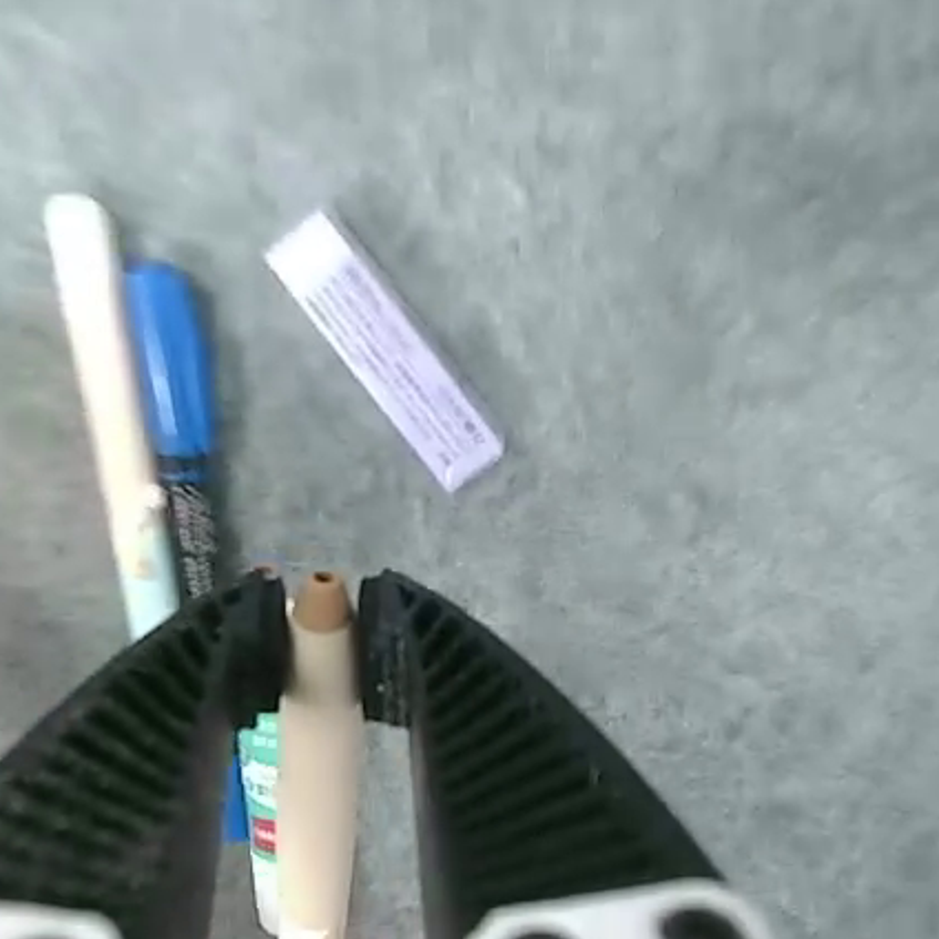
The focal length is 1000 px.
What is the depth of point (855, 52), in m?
0.184
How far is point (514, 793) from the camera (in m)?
0.096
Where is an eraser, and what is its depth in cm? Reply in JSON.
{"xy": [386, 351], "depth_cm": 19.6}
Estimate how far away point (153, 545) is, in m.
0.220
